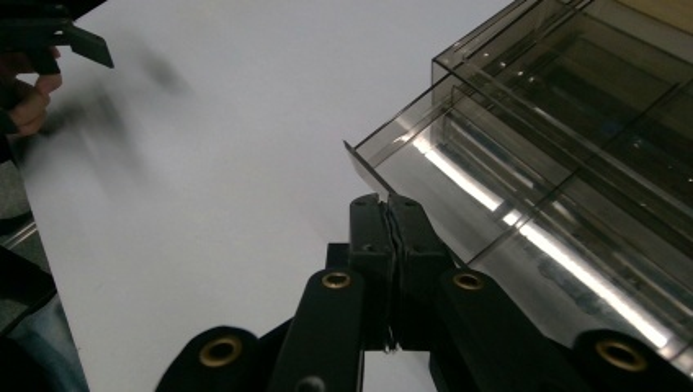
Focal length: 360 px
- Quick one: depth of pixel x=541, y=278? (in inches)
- 8.5 in.
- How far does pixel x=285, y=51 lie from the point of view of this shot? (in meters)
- 0.358 m.
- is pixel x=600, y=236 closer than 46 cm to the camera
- Yes.
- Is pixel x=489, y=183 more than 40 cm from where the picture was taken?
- No.
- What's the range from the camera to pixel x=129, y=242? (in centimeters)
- 30.0 cm.
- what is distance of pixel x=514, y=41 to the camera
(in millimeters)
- 194 mm.
